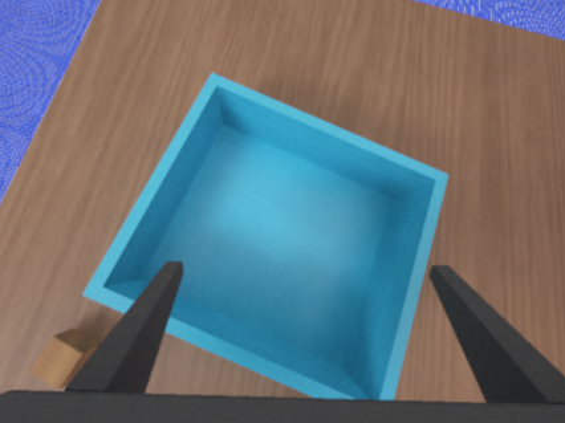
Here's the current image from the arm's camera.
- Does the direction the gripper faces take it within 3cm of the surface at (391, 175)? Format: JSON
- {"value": false}
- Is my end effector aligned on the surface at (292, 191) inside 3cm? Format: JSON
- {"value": true}
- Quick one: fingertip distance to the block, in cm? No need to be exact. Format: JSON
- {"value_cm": 14}
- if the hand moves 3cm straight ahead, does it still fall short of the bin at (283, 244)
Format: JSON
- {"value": true}
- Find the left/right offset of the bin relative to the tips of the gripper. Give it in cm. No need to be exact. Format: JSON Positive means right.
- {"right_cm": -1}
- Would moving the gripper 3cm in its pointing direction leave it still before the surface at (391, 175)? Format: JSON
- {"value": true}
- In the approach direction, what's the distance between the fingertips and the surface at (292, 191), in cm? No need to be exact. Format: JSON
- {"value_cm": 9}
